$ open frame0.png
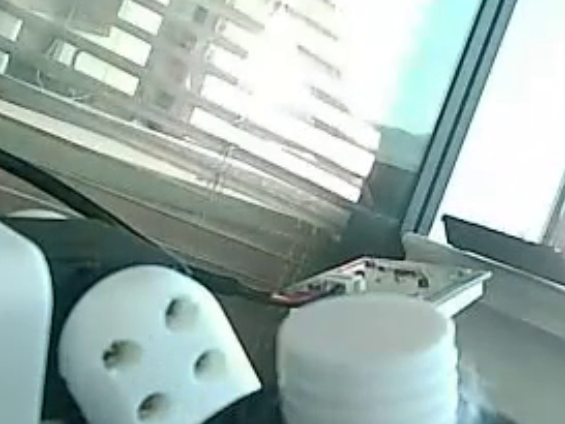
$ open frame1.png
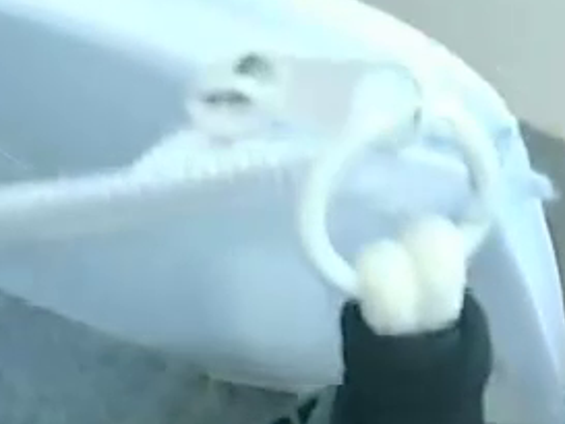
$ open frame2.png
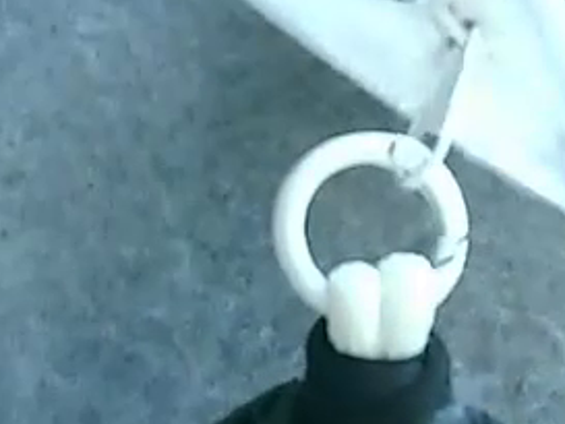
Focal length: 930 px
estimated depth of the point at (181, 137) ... 28cm.
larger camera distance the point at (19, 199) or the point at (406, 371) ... The point at (19, 199).
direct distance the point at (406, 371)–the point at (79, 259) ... 16cm.
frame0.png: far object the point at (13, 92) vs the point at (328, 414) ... The point at (13, 92).
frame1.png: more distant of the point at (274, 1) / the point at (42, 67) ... The point at (42, 67).
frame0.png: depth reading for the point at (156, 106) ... 72cm.
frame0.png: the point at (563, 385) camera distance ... 61cm.
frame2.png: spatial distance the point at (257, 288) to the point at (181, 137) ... 5cm.
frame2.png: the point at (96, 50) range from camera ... 29cm.
